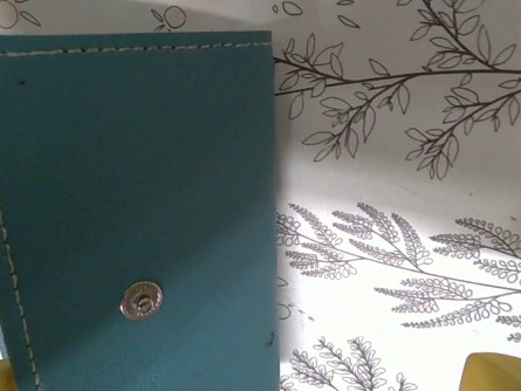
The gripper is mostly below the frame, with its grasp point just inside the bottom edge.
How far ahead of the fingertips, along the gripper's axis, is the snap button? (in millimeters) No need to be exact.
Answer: 10 mm.
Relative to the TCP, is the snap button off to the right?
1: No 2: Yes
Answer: 1
